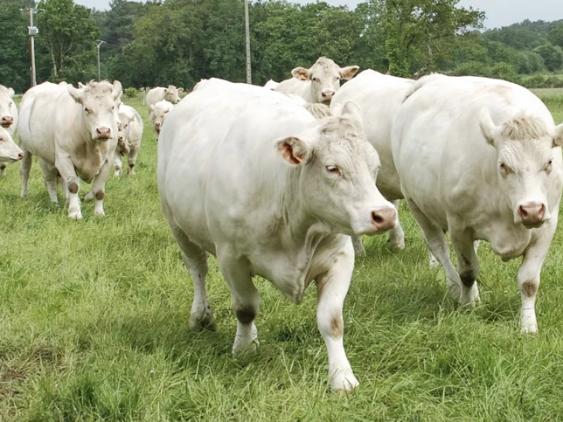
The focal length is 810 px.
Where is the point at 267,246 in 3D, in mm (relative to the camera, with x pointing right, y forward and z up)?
(-76, 4543, -202)

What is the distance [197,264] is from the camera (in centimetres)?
590

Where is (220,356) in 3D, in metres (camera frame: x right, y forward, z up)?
(-0.38, 5.00, -0.91)

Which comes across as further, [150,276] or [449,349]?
[150,276]

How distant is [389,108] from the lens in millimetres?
7774

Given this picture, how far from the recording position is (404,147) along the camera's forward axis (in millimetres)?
6518

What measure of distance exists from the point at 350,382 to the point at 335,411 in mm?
488

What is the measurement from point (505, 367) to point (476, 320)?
1.13m

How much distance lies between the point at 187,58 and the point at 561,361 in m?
76.4

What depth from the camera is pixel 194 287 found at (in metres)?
6.13

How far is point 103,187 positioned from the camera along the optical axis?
1092 centimetres

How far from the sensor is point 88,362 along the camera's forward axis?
4.81m

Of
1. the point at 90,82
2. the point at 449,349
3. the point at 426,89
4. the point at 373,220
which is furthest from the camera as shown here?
the point at 90,82

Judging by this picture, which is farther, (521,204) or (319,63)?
(319,63)

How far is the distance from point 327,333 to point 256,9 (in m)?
76.6

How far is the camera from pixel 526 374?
4.25 metres

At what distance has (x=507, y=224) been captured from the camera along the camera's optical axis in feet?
17.8

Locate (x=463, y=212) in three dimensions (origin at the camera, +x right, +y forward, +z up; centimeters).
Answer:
(128, 572, -1)

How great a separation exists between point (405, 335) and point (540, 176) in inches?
51.5

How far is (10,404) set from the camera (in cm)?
433

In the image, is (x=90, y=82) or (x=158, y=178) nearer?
(x=158, y=178)

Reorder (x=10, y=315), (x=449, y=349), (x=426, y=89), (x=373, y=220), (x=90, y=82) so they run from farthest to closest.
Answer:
(x=90, y=82) → (x=426, y=89) → (x=10, y=315) → (x=449, y=349) → (x=373, y=220)

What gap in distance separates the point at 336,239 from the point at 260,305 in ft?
5.47
